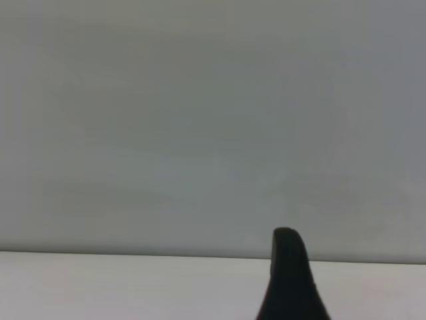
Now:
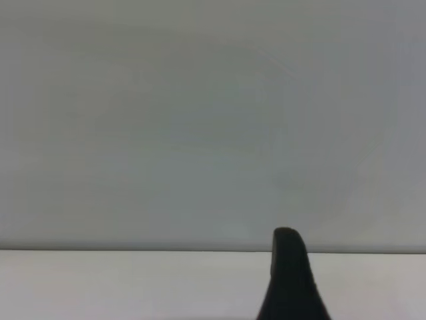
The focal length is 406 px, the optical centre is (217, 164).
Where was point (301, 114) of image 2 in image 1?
[316, 122]
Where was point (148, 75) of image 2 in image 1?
[165, 83]
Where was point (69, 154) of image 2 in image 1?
[86, 159]
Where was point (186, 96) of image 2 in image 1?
[202, 103]
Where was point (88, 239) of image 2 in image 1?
[103, 243]
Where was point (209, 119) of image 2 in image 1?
[224, 126]
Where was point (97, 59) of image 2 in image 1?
[116, 67]
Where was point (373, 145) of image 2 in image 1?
[389, 154]
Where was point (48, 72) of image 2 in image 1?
[69, 79]
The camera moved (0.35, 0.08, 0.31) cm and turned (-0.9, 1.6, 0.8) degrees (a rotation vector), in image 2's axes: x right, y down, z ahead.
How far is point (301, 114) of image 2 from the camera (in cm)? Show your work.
Same point in image 1: (316, 122)
Lens distortion: small
With the camera's turn undone = (316, 122) rotated by (0.9, -1.6, -0.8) degrees = (304, 115)
Shift in x = 304 - 301 = 3 px, too small to triangulate
Estimated depth ≈ 44.5 cm
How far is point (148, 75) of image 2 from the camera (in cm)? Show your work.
Same point in image 1: (165, 83)
Lens distortion: small
With the camera's turn undone = (165, 83) rotated by (0.9, -1.6, -0.8) degrees = (152, 77)
Shift in x = 152 - 148 = 4 px, too small to triangulate
Estimated depth ≈ 40.1 cm
